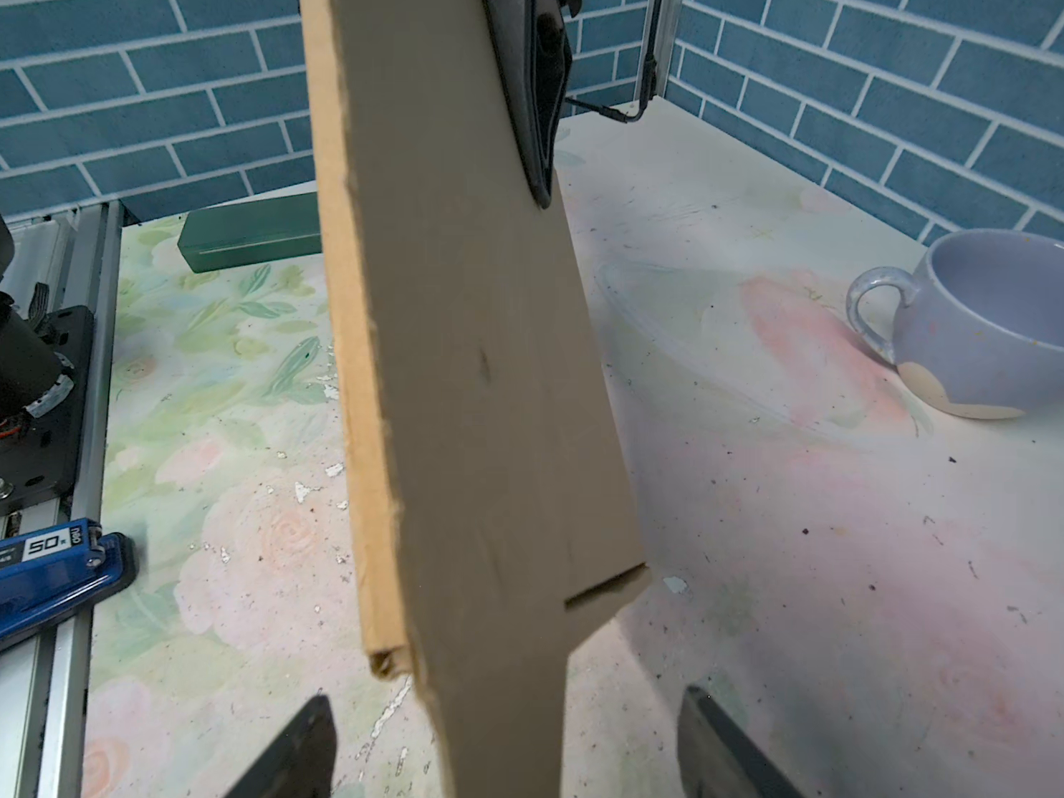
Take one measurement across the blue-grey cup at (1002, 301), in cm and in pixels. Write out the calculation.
Actual size ≈ 12.2 cm
Endpoints: (970, 230), (1049, 404)
Size in pixels = √((1049 - 970)² + (404 - 230)²) = 191 px
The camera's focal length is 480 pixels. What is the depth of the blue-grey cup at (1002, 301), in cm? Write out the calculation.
Distance = focal length · actual size / size in pixels = 480 · 12.2 / 191 = 30.7 cm
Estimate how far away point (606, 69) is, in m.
0.707
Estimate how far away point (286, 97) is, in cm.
56.5
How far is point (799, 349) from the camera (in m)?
0.381
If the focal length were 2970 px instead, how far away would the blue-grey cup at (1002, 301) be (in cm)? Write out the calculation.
Distance = focal length · actual size / size in pixels = 2970 · 12.2 / 191 = 189.7 cm
